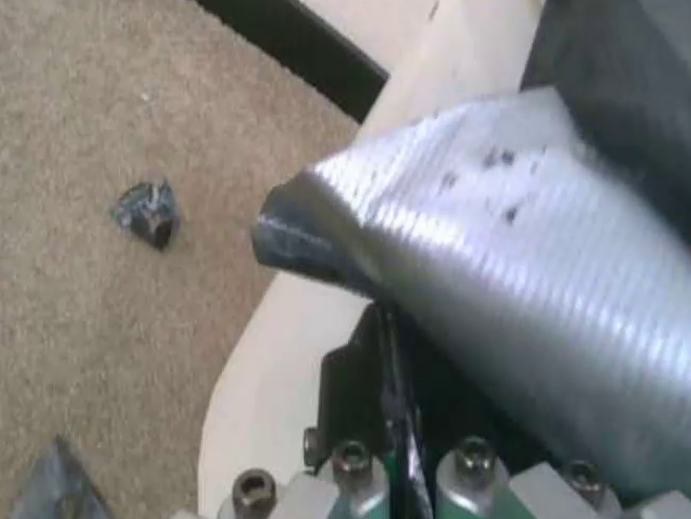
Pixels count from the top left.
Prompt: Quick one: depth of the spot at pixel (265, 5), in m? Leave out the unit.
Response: 0.469

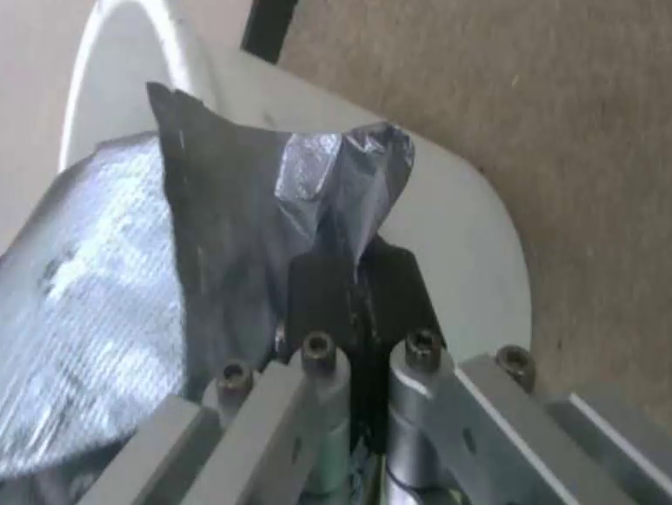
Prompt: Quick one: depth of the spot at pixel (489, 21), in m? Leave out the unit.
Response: 0.339

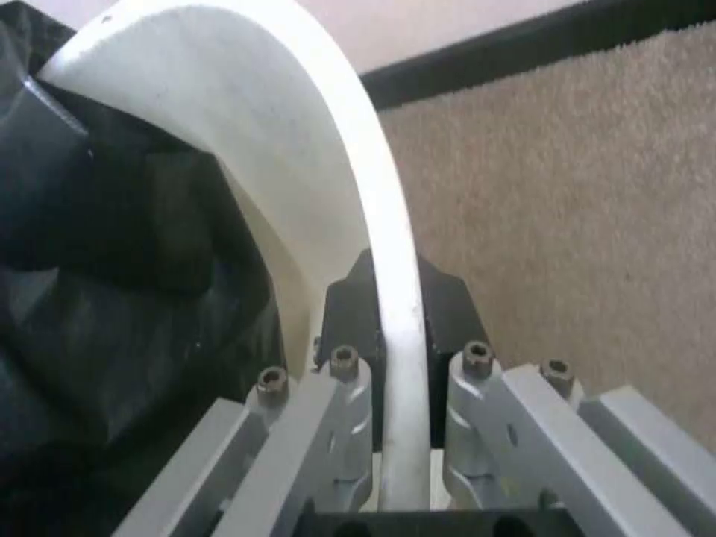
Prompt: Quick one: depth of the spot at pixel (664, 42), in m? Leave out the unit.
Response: 0.381

